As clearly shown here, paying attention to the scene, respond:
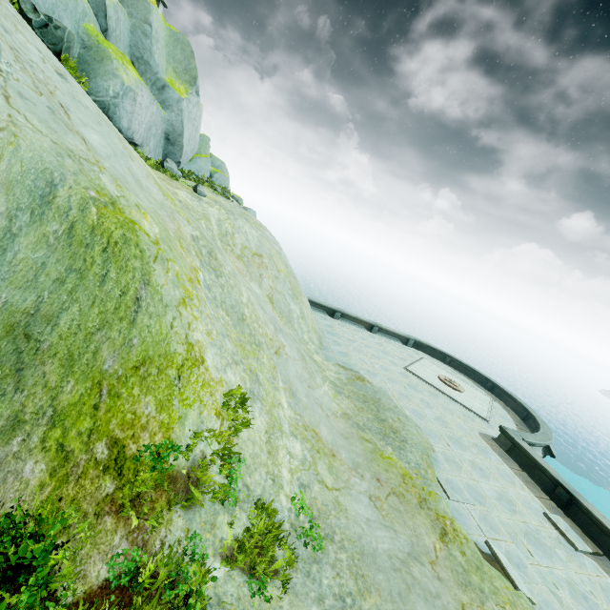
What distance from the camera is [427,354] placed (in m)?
27.6

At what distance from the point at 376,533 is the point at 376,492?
4.25 ft

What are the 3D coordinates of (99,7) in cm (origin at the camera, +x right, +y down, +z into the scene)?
(-837, -1213, 1242)

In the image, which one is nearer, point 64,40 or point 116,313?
point 116,313

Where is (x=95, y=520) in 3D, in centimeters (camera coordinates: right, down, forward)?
(-290, 299, 423)

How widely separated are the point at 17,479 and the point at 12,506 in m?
0.29

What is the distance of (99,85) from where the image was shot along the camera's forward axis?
1183 cm

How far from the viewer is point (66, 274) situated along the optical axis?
4.43 m

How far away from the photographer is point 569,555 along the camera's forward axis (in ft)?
33.5

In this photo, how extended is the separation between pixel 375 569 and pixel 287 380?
5064 millimetres

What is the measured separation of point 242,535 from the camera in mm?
5414

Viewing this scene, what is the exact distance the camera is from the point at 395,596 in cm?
593

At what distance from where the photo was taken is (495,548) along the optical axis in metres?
8.33

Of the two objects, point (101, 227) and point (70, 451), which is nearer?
point (70, 451)

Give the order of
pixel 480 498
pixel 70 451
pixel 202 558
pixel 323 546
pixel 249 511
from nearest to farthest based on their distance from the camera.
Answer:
1. pixel 70 451
2. pixel 202 558
3. pixel 249 511
4. pixel 323 546
5. pixel 480 498

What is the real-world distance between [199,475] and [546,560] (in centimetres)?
1139

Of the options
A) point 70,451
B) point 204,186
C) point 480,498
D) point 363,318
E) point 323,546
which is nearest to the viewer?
point 70,451

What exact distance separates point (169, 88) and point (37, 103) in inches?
555

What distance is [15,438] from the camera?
3.94 metres

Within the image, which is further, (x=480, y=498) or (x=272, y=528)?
(x=480, y=498)

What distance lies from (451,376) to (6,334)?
25494mm

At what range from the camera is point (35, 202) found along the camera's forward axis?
427 centimetres

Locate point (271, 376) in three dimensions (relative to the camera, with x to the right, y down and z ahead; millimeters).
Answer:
(-1005, 2110, 9062)
